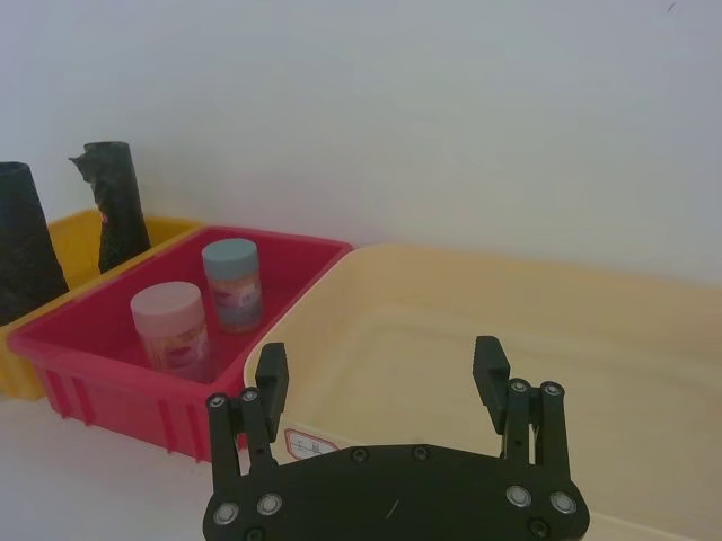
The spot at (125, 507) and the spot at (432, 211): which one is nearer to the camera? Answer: spot at (125, 507)
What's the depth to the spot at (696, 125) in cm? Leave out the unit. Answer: 32.3
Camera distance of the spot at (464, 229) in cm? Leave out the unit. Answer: 42.2
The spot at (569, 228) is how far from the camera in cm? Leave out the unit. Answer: 39.0
